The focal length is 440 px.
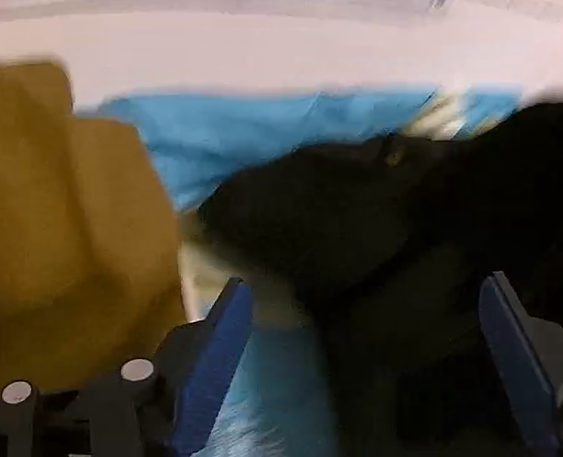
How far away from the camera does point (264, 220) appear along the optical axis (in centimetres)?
29.6

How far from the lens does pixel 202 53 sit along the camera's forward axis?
1.186 ft

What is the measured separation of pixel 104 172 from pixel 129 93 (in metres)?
0.182

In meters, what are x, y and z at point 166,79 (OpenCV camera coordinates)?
(-0.105, -0.127, 0.366)

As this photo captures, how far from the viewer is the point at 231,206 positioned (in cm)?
30.8

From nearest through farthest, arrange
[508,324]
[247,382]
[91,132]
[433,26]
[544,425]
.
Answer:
[544,425], [508,324], [91,132], [247,382], [433,26]

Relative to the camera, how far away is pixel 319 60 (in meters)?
0.413

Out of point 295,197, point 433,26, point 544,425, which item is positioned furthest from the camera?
point 433,26

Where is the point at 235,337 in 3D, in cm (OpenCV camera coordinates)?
(-1.2, 2.7, 10.9)

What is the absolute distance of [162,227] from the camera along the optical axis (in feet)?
0.722

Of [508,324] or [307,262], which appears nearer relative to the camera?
[508,324]

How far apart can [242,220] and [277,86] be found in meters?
0.179

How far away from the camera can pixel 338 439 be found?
235mm

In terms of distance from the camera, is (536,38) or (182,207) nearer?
(182,207)

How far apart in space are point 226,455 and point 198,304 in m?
0.098

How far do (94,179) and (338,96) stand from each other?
302 mm

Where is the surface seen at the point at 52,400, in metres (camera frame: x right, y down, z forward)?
(-0.048, 0.036, 0.078)

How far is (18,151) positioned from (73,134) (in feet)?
0.110

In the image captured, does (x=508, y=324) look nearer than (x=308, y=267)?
Yes

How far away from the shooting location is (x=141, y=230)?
0.209 metres

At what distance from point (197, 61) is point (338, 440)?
0.315 meters

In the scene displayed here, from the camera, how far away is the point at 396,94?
47.4 centimetres

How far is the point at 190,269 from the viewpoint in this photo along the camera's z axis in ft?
0.976
